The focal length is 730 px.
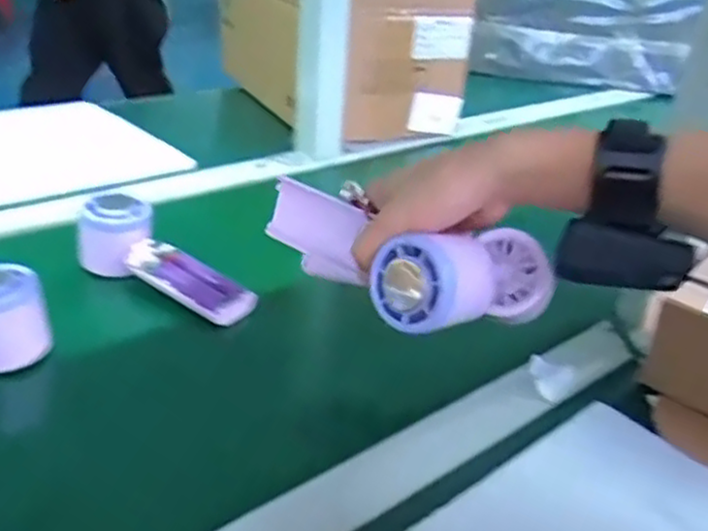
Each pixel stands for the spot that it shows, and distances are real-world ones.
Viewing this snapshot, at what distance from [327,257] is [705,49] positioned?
0.273m

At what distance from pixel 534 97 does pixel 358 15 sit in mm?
583

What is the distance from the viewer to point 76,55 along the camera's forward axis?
2.206 m

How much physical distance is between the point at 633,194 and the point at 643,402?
0.171 meters

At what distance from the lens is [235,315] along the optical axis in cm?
55.1

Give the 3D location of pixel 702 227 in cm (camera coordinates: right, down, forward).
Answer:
(18.9, -2.1, 39.6)

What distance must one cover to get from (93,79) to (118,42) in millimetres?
150

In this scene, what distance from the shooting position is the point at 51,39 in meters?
2.141

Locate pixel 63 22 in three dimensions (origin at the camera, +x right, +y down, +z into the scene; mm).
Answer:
(-843, -705, 2117)

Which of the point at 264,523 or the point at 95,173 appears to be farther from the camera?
the point at 95,173

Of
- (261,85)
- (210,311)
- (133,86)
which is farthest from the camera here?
(133,86)

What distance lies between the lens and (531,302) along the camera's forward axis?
0.439 m

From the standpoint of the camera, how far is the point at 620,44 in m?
1.269

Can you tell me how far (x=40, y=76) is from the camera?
7.297 ft

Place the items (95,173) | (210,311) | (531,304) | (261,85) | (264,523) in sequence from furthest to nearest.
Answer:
(261,85)
(95,173)
(210,311)
(531,304)
(264,523)

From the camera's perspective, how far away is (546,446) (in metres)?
0.435

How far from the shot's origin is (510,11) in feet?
4.136

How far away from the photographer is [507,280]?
1.466ft

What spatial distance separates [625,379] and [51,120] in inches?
28.42

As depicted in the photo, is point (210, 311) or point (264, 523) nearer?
point (264, 523)

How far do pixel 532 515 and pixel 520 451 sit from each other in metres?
0.049

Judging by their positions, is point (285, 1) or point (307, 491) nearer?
point (307, 491)

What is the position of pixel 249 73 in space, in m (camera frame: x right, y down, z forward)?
(-0.167, -0.309, 1.169)
